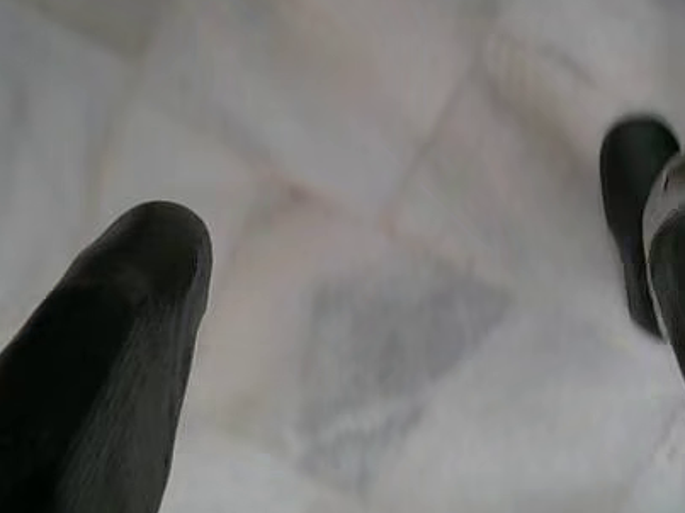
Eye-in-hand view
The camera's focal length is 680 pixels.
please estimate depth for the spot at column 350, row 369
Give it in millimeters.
Approx. 606mm
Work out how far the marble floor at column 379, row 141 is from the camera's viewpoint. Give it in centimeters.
Approx. 56.7cm
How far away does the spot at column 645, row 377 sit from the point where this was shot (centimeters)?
Approx. 56.2cm
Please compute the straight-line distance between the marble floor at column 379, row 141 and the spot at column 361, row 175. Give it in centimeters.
Approx. 3.3cm
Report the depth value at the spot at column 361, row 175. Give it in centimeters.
Approx. 57.5cm
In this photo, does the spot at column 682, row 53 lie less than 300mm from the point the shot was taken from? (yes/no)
No
